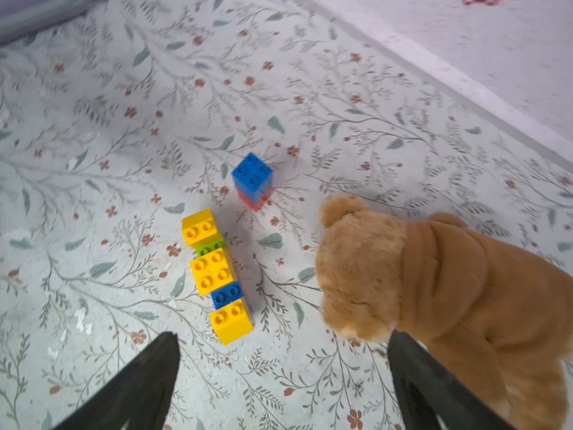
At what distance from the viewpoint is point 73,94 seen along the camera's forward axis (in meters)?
0.343

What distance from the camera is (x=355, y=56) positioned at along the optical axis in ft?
1.325

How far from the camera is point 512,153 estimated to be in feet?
1.259

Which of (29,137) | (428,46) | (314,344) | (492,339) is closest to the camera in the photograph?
(492,339)

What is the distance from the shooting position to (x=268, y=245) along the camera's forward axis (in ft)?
1.031

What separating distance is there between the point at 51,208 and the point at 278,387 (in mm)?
347

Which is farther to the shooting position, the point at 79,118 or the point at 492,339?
the point at 79,118

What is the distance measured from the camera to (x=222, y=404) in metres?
0.269

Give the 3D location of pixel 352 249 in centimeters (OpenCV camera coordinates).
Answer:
(6.3, 3.0, 23.1)

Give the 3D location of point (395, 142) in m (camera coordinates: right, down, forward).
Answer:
(0.166, -0.103, 0.368)

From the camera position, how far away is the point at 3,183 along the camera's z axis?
0.999 feet

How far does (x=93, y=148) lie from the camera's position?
0.326 metres

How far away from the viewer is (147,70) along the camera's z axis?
362mm

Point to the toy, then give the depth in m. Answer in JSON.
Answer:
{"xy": [445, 282], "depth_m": 0.207}

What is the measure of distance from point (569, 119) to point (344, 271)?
1.473 feet

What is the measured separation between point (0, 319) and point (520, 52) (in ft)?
2.438

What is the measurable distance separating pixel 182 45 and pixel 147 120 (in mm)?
134

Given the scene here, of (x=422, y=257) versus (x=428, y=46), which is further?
(x=428, y=46)
